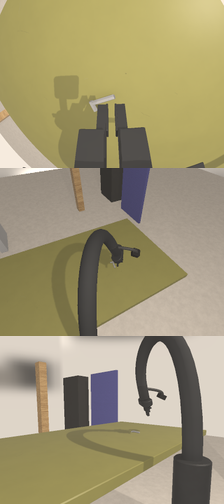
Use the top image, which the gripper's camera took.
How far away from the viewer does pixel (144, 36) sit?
16.0cm

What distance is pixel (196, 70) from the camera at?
15.7cm

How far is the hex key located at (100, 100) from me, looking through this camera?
20.5cm

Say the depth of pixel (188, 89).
17.0cm

